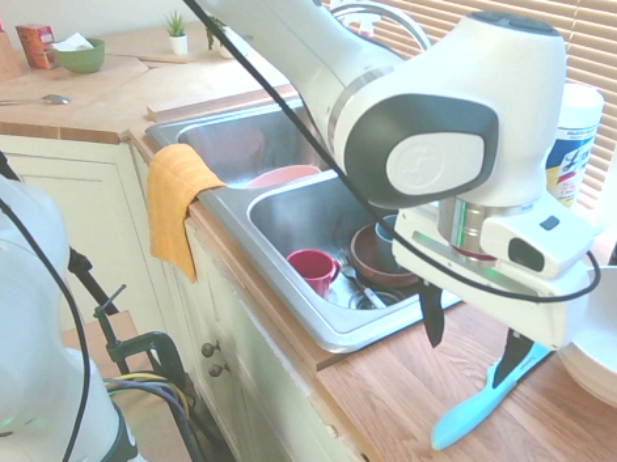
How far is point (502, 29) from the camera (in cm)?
34.0
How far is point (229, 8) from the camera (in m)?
0.369
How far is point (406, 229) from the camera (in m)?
0.522
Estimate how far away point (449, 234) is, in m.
0.441
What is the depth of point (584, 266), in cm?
42.2
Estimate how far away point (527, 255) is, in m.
0.401
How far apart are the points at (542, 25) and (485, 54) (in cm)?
4.5
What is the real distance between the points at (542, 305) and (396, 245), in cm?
17.0
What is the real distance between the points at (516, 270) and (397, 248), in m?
0.153
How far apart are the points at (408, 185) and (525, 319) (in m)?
0.178
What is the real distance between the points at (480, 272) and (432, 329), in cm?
12.1
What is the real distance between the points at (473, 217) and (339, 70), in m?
0.158
